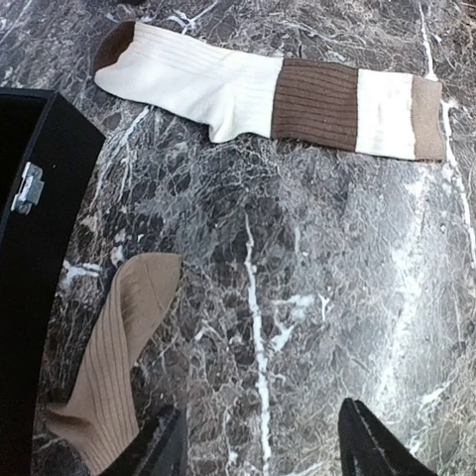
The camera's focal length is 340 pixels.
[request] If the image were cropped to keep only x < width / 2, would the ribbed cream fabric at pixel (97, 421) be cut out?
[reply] no
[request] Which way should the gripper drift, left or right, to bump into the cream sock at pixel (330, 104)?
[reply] right
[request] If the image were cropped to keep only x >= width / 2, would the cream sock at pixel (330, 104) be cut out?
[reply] no
